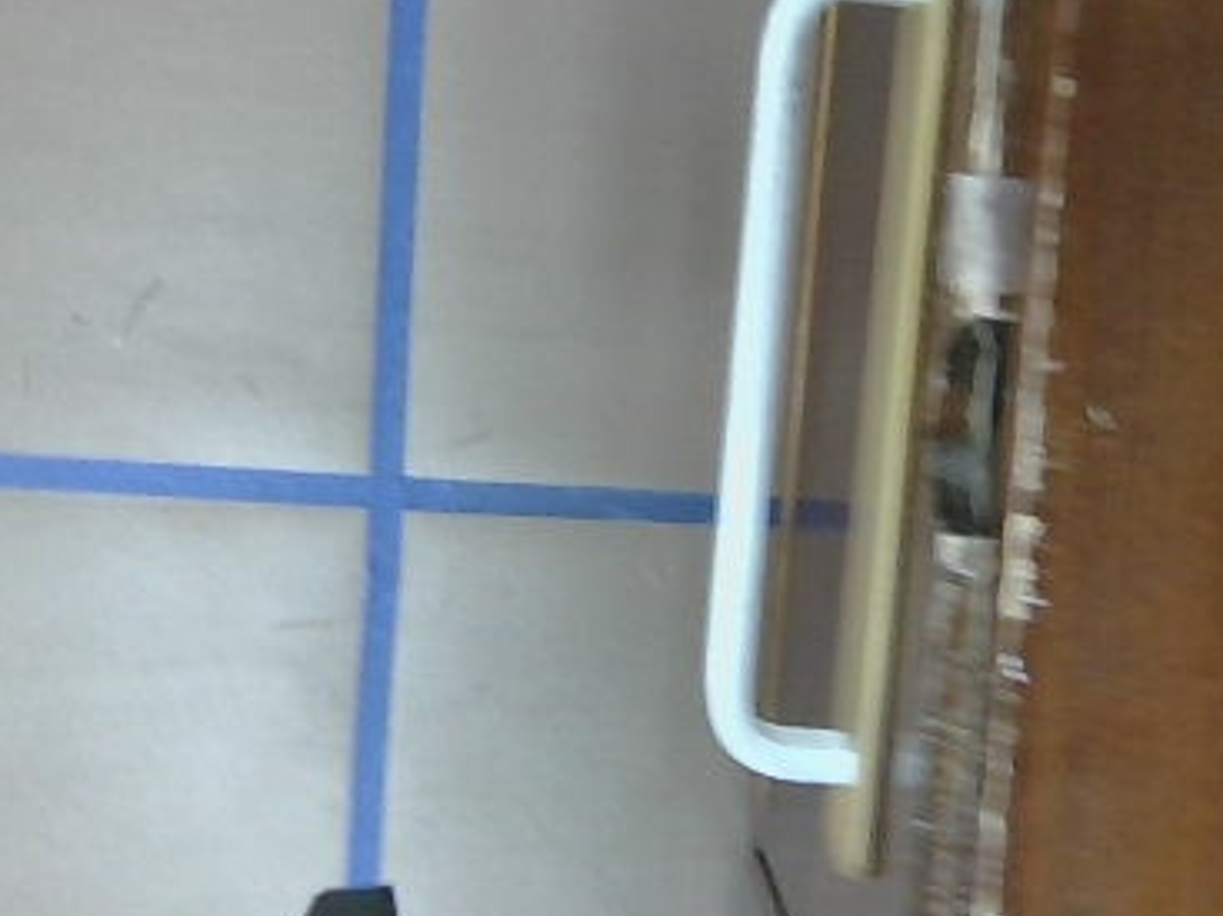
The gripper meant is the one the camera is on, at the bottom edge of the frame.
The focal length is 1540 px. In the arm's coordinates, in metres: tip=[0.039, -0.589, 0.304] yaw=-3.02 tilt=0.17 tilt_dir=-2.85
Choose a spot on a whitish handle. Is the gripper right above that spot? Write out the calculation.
Whitish handle: pixel (811, 754)
Going straight down, the gripper lands at: (617, 468)
Offset right in the picture ≈ 0.025 m
Offset up in the picture ≈ -0.035 m
Picture right, in the arm's axes = (cos(yaw), sin(yaw)) = (cos(-3.02), sin(-3.02)) = (-0.993, -0.121)
Picture up, in the arm's axes = (-sin(yaw), cos(yaw)) = (0.121, -0.993)
Move = offset right × picture right + offset up × picture up = 0.025 × (-0.993, -0.121) + (-0.035) × (0.121, -0.993) = (-0.029, 0.032) m
Target = tip + move = (0.039, -0.589) + (-0.029, 0.032) = (0.010, -0.557) m
Distance to move = √((-0.029)² + 0.032²) = 0.043 m
Lined up (within 0.02 m)? 0.043 ≥ 0.02, so no
